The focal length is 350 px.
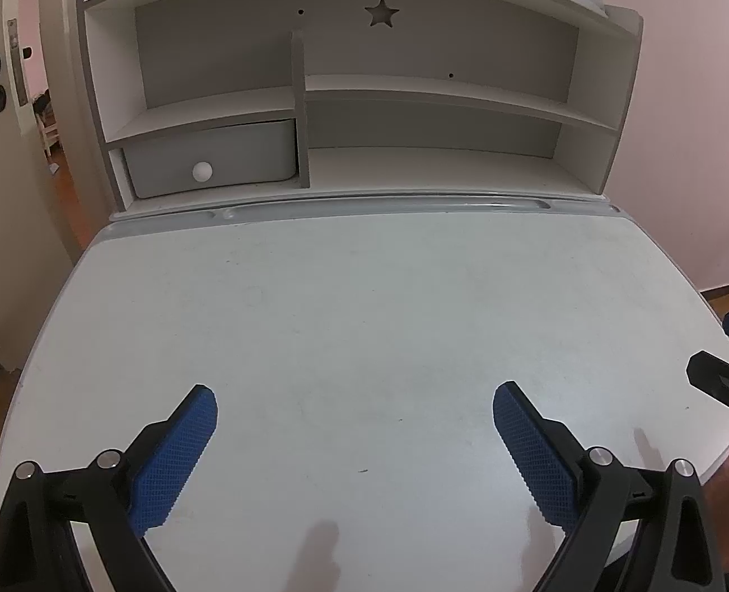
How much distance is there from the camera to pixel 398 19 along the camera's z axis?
38.3 centimetres

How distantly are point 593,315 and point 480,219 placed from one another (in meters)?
0.170

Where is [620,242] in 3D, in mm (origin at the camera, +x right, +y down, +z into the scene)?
(354, -73, 375)

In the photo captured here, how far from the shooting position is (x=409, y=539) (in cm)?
15.2

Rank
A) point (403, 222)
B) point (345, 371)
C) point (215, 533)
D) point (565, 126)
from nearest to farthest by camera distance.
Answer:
point (215, 533), point (345, 371), point (403, 222), point (565, 126)

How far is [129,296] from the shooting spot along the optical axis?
0.266 m

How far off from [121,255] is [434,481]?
36.8 cm

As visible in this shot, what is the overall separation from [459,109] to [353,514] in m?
0.569

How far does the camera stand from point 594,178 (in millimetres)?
476

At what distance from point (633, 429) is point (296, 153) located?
0.453m

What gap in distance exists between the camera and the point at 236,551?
0.139 meters

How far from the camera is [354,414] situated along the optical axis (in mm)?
207

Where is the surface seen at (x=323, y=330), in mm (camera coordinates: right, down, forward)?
(-30, 26, 254)

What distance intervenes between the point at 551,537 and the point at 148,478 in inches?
8.27

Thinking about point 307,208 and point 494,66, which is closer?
point 307,208

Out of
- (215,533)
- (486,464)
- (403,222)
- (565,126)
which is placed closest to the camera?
(215,533)

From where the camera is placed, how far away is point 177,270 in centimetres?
29.4

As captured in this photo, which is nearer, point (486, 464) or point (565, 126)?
point (486, 464)

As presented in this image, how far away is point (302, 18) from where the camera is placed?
1.192ft

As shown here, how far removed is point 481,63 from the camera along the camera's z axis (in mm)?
441

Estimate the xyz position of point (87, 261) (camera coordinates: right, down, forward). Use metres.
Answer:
(-0.317, -0.039, 0.299)

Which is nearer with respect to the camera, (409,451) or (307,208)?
(409,451)

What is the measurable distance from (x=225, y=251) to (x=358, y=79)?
0.287 m
